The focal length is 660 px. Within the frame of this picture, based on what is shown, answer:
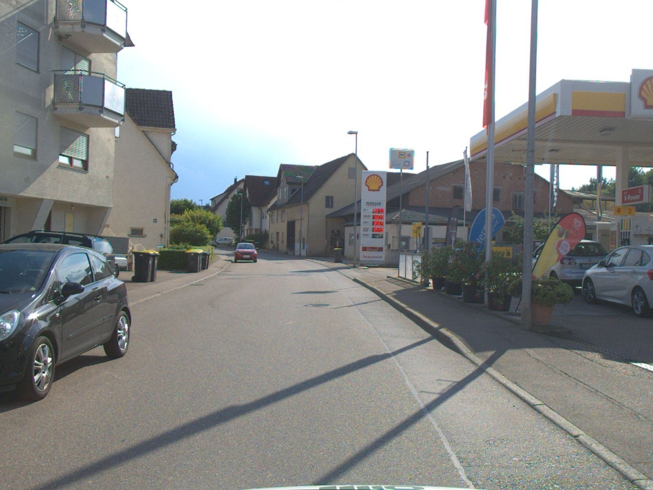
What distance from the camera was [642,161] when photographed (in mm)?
26135

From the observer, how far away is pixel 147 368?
27.0ft

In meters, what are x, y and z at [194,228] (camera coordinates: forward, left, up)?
(49.56, 9.94, 1.16)

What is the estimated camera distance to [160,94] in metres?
40.7

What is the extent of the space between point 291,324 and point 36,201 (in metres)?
14.2

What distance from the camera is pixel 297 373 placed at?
26.1 ft

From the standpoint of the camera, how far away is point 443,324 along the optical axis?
1180cm

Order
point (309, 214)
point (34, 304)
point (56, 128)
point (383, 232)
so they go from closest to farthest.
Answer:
1. point (34, 304)
2. point (56, 128)
3. point (383, 232)
4. point (309, 214)

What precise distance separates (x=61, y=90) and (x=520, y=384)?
20831 mm

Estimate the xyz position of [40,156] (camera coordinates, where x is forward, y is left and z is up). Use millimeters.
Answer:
(22541, 9717, 2882)

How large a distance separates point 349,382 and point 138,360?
311cm

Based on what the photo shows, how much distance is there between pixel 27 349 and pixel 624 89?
1570 centimetres

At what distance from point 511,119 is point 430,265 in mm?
5765

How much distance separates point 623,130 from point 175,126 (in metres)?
26.4

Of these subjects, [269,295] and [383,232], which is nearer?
[269,295]

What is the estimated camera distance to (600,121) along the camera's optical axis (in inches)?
721

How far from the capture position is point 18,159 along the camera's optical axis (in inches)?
843

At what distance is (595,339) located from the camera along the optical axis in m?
10.5

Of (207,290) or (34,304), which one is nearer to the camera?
(34,304)

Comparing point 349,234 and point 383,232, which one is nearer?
point 383,232

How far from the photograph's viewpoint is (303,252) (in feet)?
242

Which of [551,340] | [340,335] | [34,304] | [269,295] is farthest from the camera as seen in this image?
[269,295]

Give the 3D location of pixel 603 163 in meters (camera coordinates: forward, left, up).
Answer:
(26.08, -11.04, 3.11)
